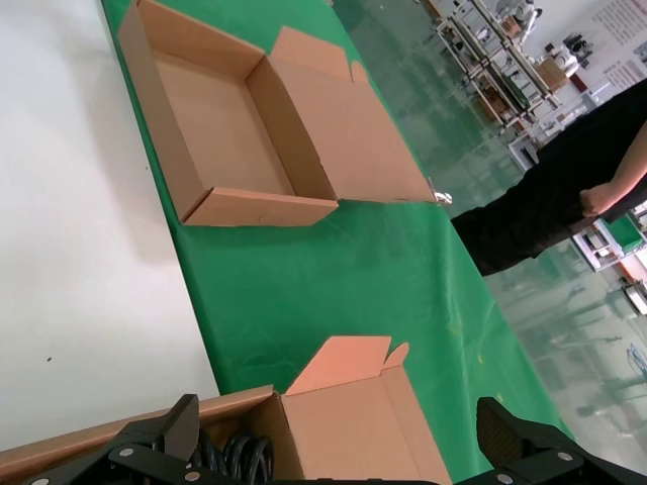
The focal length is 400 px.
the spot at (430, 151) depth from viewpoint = 258.0 cm
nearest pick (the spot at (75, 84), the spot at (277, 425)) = the spot at (277, 425)
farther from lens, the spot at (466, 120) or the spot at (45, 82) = the spot at (466, 120)
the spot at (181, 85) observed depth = 45.3 cm
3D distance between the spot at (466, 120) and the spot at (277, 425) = 366.5 cm
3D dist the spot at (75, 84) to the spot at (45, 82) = 2.5 cm
